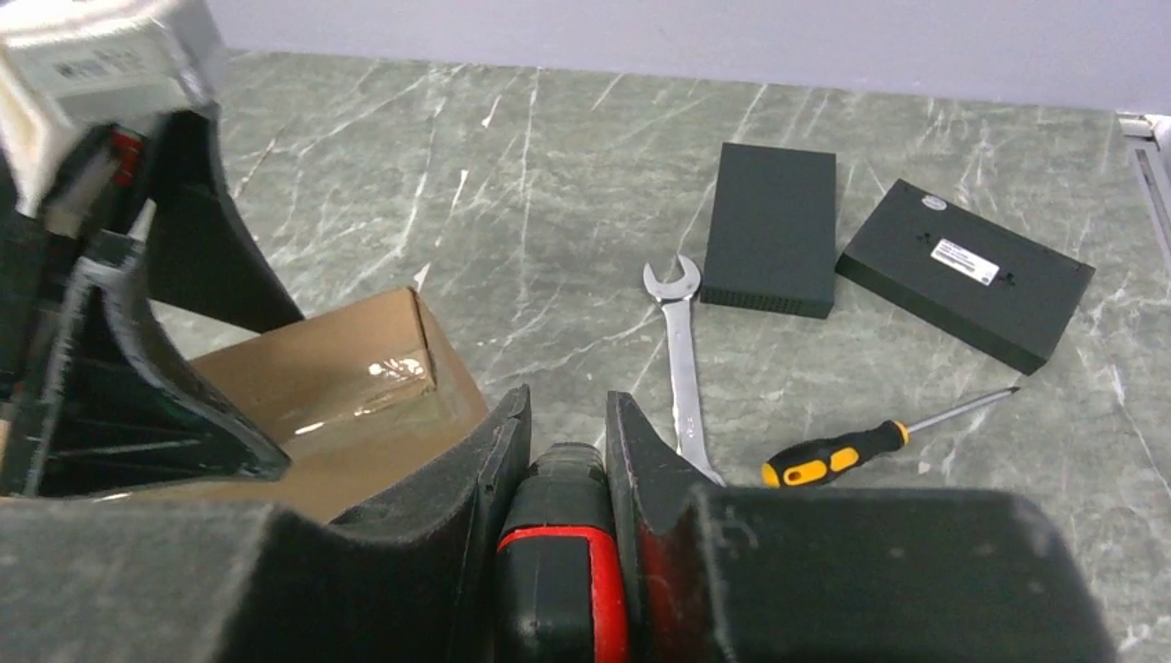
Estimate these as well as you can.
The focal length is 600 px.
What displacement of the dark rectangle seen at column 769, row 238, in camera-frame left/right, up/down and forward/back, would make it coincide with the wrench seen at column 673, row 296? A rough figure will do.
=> 78 mm to the left; 47 mm down; 1 mm back
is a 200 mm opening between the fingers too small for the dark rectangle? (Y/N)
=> N
